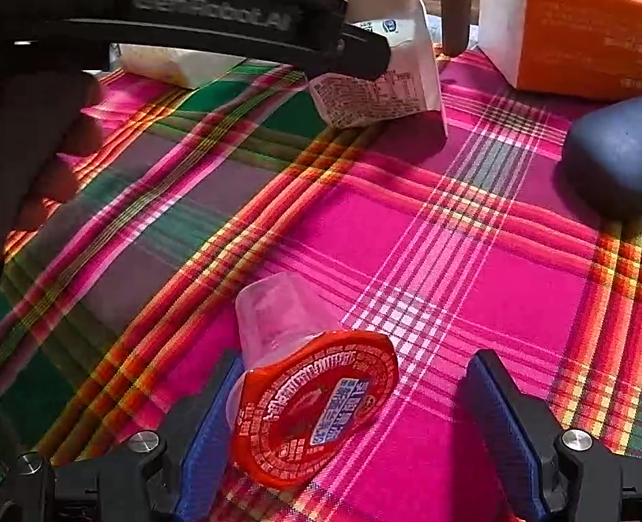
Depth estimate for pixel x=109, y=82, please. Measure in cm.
~31.9 cm
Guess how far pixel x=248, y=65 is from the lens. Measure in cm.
~27.5 cm
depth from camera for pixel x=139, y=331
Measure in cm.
~15.1 cm
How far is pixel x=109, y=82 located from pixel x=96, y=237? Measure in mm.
~211 mm
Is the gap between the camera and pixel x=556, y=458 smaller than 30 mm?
No
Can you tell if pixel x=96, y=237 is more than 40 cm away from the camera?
No
